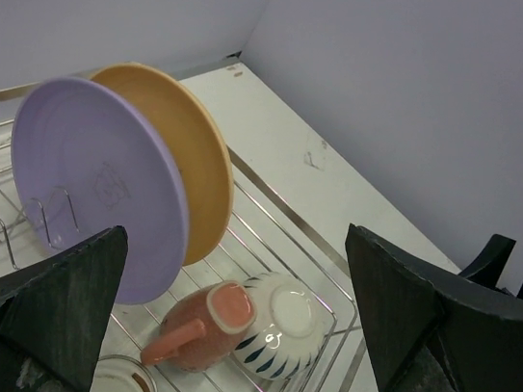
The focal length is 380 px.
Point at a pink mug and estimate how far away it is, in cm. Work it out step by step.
Location: (205, 326)
Edges: (148, 364), (250, 297)
Size in the image = √((250 − 148)² + (364 − 297)²) = 122 px
True size ≈ 9.9 cm
Distance = focal length × true size ÷ size in the image = 380 × 9.9 ÷ 122 = 30.8 cm
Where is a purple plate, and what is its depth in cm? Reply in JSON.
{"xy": [81, 141], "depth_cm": 31.7}
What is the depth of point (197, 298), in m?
0.319
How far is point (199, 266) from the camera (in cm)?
45.1
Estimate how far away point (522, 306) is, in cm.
6.9
